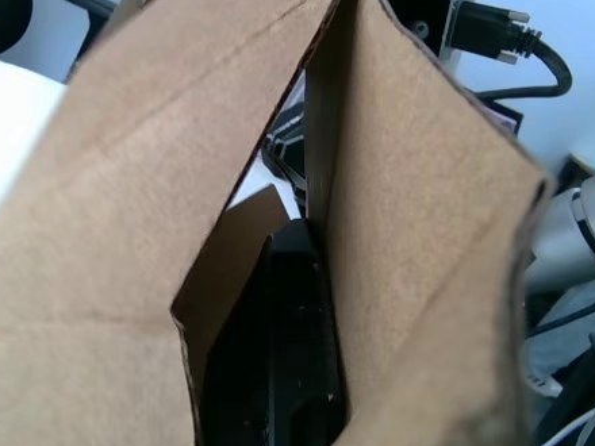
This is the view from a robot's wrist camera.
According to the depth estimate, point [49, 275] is five centimetres from the camera.
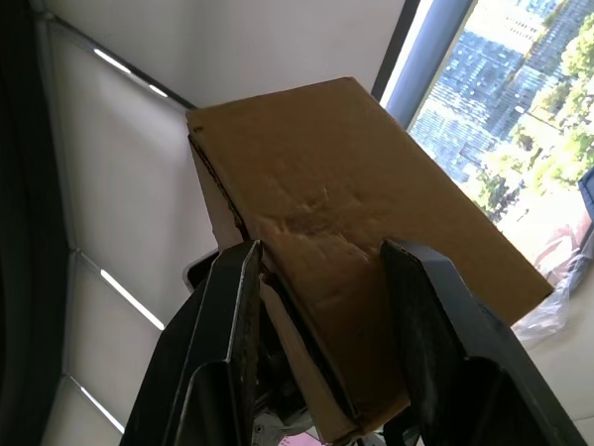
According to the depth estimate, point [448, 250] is eleven centimetres from the camera.
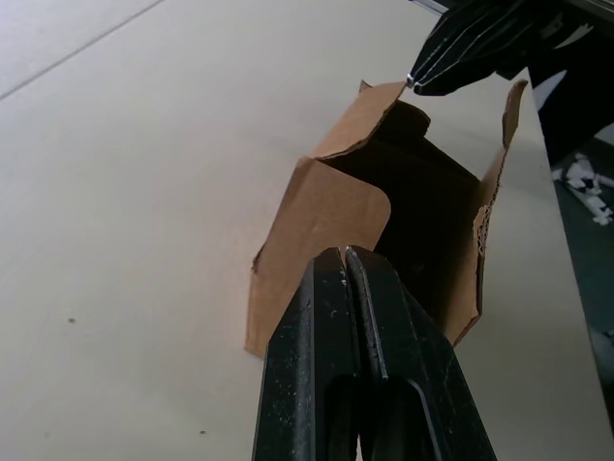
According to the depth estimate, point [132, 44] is twenty-eight centimetres from the camera.
